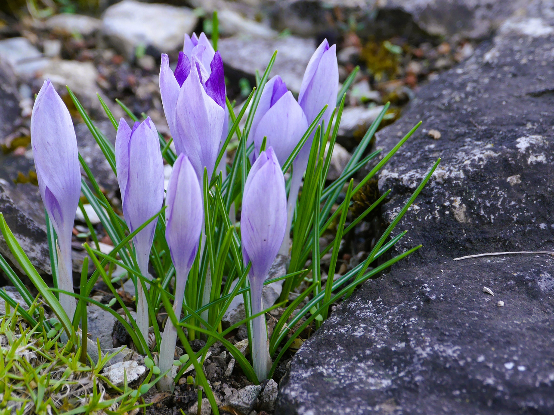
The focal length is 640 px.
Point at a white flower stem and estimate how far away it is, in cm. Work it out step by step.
Location: (171, 338)
Edges: (162, 390), (181, 275)
Size in the image = √((181 - 162)² + (390 - 275)²) = 117 px
Actual size ≈ 5.2 cm
Distance from the camera = focal length · actual size / size in the image = 640 · 5.2 / 117 = 28.4 cm
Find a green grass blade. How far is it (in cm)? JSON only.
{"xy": [36, 278], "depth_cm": 28.5}
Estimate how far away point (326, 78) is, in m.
0.317
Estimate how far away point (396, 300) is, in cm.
30.4
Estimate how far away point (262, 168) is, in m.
0.247
